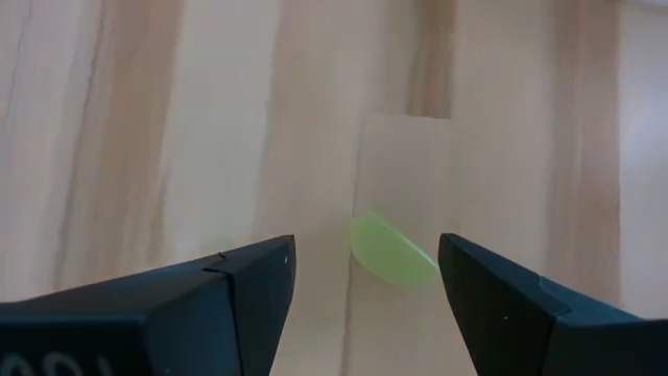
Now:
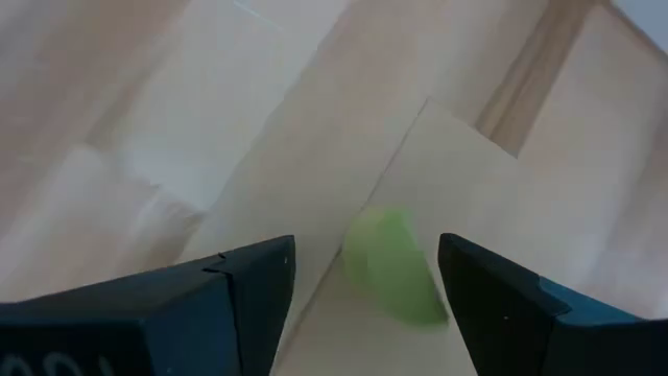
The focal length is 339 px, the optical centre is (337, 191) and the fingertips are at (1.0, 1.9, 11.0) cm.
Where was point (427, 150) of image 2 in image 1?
[381, 150]
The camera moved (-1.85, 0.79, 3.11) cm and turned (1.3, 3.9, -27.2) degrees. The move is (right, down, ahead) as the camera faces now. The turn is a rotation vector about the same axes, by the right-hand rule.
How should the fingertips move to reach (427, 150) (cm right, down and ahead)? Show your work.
Match in image 1: (381, 150)
Lens distortion: small
Without the rotation = (381, 150) rotated by (-1.3, -3.9, 27.2) degrees = (370, 177)
Disparity in x = 370 - 427 = -57 px
Pixels from centre = 370 - 337 = 33 px
Depth = (focal length * move right - pixels from centre * move ahead) / disparity = (339 * (-1.85) - 33 * 3.11) / (-57) = (-627.15 - 102.63) / (-57) = -729.78 / (-57) = 12.8 cm
Right of the camera = (x - centre x) * depth / focal length = (427 - 337) * 12.8 / 339 = 3.4 cm
Down from the camera = (y - centre y) * depth / focal length = (150 - 191) * 12.8 / 339 = -1.5 cm
Offset = (right, down, depth) - fingertips = (3.4, -1.5, 12.8) - (1.0, 1.9, 11.0) = (2.4, -3.4, 1.8) cm
Would closing now pinch that exact spot? no
